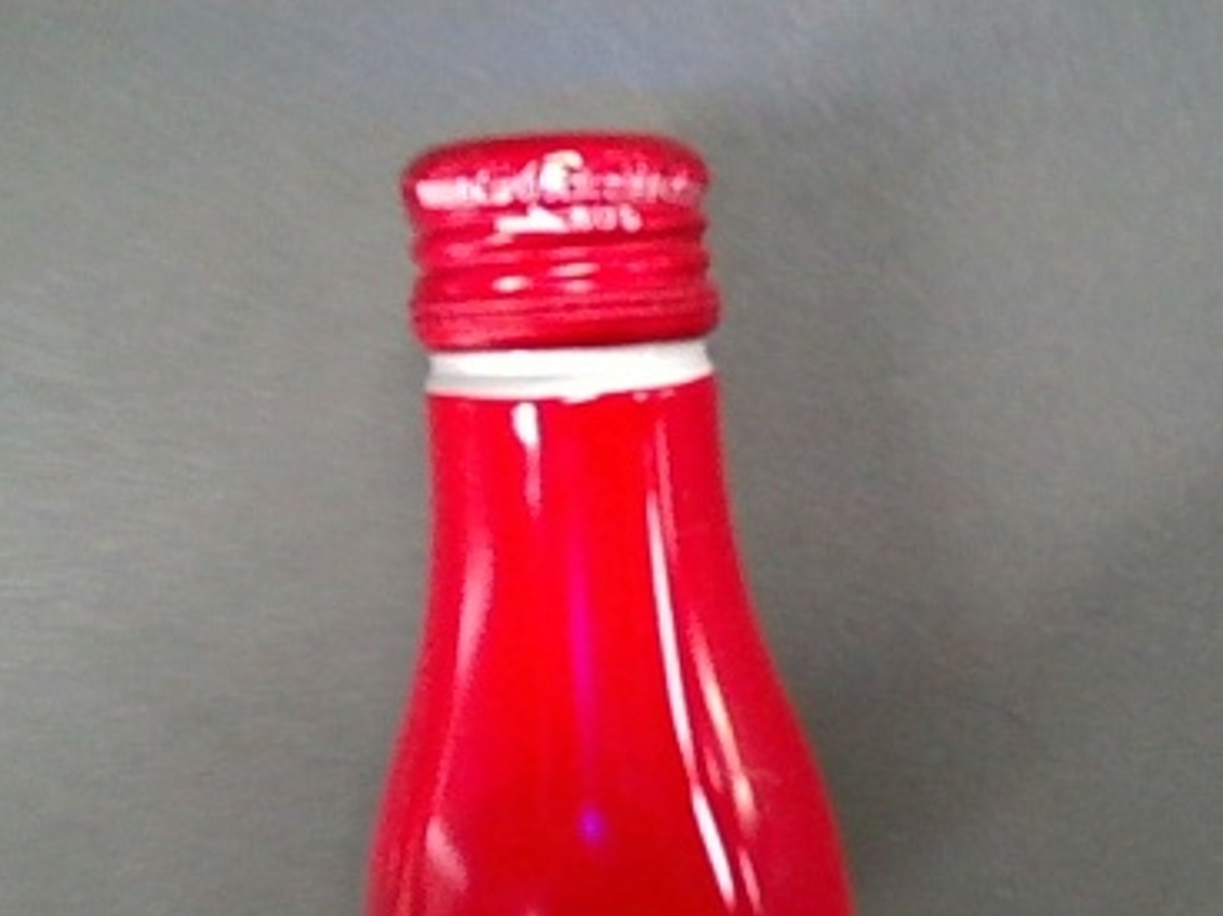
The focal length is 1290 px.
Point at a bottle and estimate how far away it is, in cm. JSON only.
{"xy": [608, 894], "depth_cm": 11.0}
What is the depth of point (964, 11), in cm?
14.3
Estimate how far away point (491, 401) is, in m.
0.110
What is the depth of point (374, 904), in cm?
12.3
